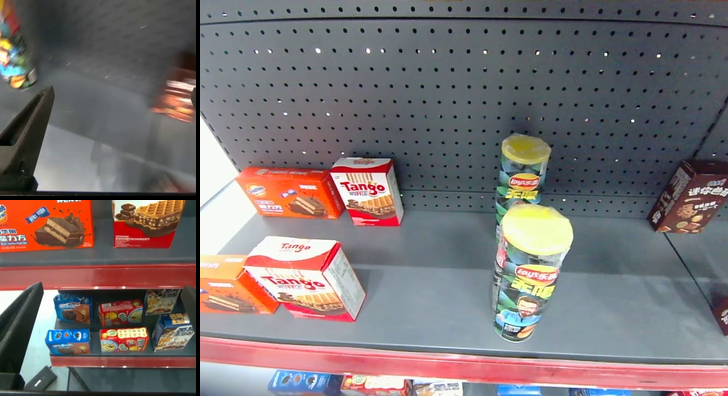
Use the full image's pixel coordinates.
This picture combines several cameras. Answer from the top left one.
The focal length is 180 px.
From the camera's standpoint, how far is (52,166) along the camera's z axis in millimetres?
348

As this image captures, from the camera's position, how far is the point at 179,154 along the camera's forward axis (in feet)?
1.237

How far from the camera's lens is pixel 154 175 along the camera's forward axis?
0.349m

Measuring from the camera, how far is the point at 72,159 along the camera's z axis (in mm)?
358

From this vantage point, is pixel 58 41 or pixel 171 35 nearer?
pixel 171 35

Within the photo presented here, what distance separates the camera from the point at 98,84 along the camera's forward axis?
456mm

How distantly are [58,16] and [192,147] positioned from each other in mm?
398

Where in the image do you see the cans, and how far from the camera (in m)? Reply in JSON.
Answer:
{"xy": [6, 49], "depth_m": 0.335}

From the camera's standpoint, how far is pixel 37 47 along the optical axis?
42.8cm

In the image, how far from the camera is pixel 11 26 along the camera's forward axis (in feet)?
1.021

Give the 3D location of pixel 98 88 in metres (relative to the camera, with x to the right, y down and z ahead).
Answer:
(0.002, -0.025, 0.457)

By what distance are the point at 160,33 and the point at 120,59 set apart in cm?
9.9

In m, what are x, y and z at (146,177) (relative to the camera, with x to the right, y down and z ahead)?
(0.097, 0.158, 0.347)

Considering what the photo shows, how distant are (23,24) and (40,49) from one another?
6.5cm

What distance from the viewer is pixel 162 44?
1.059 ft

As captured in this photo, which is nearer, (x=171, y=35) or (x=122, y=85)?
(x=171, y=35)

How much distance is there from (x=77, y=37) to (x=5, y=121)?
9.13 inches

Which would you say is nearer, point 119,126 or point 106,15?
point 106,15

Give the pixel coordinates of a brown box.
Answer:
[188,93]
